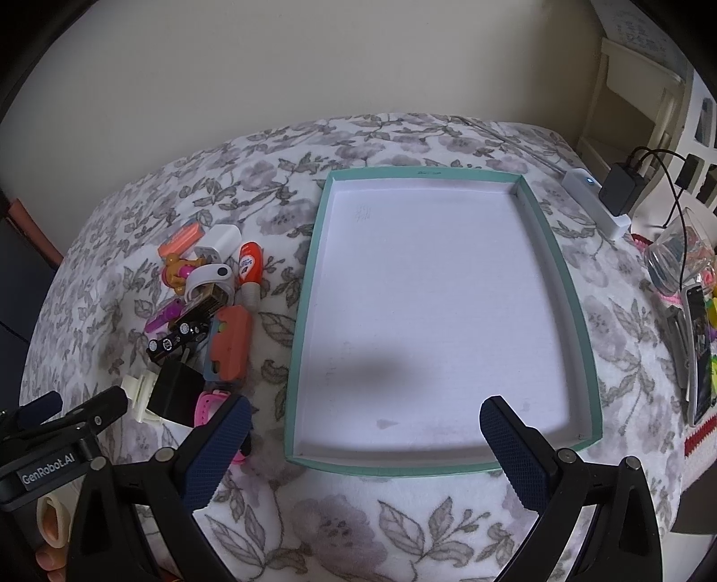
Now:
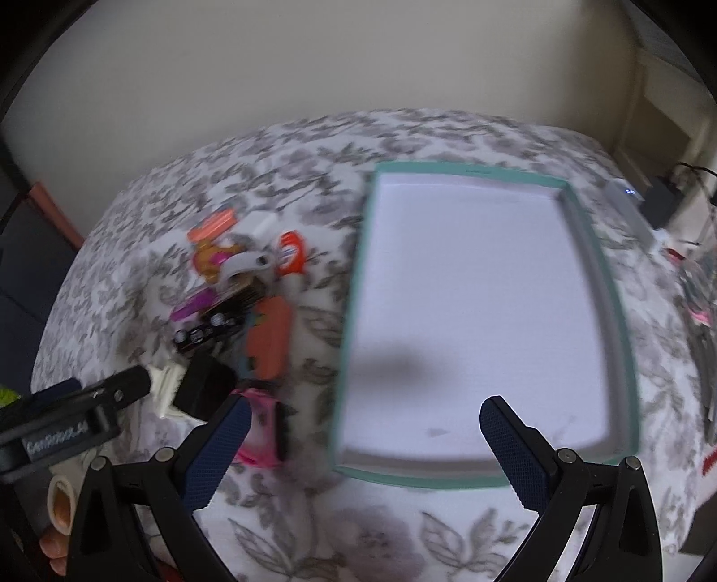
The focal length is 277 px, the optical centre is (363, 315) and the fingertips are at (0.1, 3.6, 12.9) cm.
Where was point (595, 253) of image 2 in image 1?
[548, 244]
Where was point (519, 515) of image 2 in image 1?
[479, 504]
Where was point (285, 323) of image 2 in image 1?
[245, 329]
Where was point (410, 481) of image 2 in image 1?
[365, 470]
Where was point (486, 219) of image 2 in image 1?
[436, 218]
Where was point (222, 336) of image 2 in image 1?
[189, 343]
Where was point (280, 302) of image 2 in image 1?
[240, 309]
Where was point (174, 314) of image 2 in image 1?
[148, 325]
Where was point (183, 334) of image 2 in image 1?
[156, 343]
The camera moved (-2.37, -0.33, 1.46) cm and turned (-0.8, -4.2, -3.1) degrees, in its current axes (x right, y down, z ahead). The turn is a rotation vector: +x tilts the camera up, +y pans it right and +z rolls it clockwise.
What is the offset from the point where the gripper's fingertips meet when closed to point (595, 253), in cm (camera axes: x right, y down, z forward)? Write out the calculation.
Same point in image 1: (548, 244)
Lens distortion: too large to triangulate
Depth by eye ≈ 19.4 cm
Right of the camera ≈ 22.7 cm
Down from the camera ≈ -6.1 cm
Offset = (right, down, depth) - fingertips = (22.7, -6.1, 19.4) - (0.1, 3.6, 12.9) = (22.6, -9.7, 6.5) cm
Between the fingers? no
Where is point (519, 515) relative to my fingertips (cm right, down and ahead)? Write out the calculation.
Same point in image 1: (479, 504)
Lens distortion: too large to triangulate
Depth by eye ≈ 13.2 cm
Right of the camera ≈ 11.0 cm
Down from the camera ≈ 14.1 cm
Offset = (right, down, depth) - fingertips = (11.0, 14.1, 13.2) - (0.1, 3.6, 12.9) = (10.9, 10.5, 0.3) cm
Between the fingers? no
